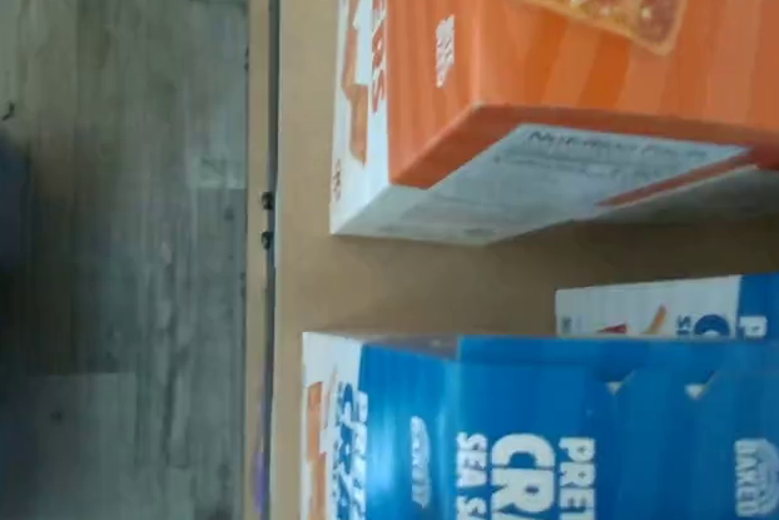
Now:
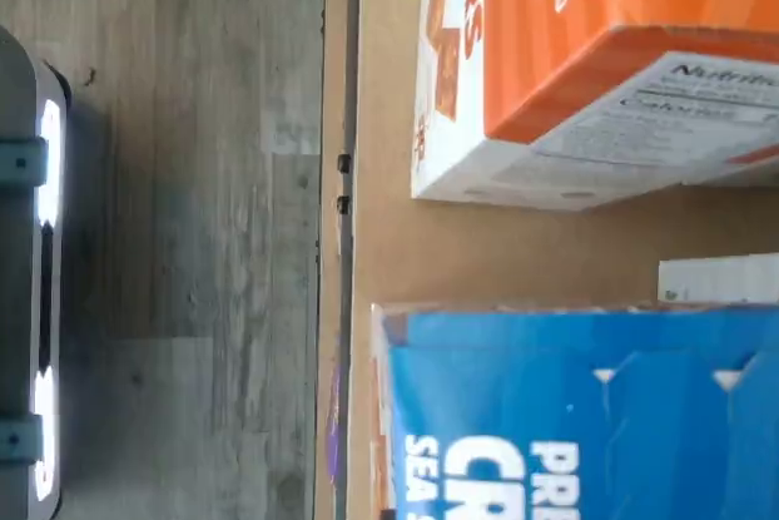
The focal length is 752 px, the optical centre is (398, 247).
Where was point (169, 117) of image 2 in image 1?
[91, 151]
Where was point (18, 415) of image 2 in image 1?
out of view
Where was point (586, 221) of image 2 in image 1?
[491, 253]
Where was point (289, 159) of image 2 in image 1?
[215, 193]
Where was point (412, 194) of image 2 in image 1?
[331, 230]
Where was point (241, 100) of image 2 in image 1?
[164, 135]
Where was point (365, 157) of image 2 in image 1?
[286, 196]
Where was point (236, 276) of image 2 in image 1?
[160, 310]
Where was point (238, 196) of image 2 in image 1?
[162, 229]
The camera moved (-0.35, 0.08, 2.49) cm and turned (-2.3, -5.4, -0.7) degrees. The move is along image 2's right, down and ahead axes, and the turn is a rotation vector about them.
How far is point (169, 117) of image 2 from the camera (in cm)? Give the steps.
Same point in image 1: (91, 151)
Lens distortion: small
Corrected for the turn = (91, 151) rotated by (2.3, 5.4, 0.7) degrees = (171, 121)
Disparity in y = 121 - 117 = 4 px, too small to triangulate
Depth by eye ≈ 100.5 cm
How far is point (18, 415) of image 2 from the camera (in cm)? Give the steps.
Same point in image 1: out of view, so can't triangulate
Depth by eye ≈ 64.8 cm
